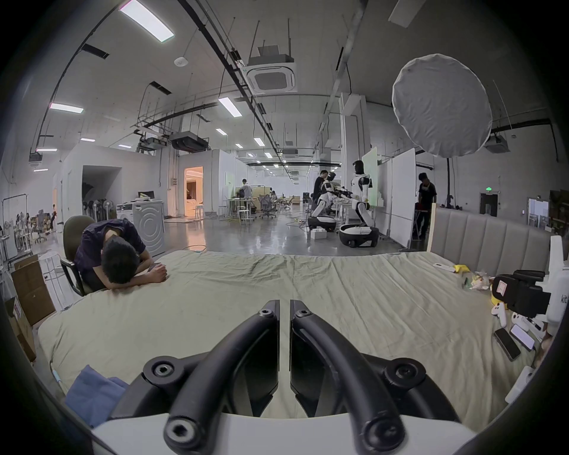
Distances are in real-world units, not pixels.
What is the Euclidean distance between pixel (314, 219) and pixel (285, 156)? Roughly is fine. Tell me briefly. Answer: Around 4.4 m, point to point.
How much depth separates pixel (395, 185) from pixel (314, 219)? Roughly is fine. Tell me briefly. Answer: Close to 1.2 m.
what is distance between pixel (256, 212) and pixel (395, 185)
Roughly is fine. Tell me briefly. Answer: Looks like 5.0 m.
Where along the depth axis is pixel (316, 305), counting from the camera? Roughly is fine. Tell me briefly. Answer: About 0.5 m from the camera.
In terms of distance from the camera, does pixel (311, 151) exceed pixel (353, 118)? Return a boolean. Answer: true
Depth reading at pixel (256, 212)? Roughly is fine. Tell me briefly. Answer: The camera is 6.6 m from pixel (256, 212).
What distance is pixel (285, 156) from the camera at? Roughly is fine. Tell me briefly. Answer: Somewhere near 7.2 m.
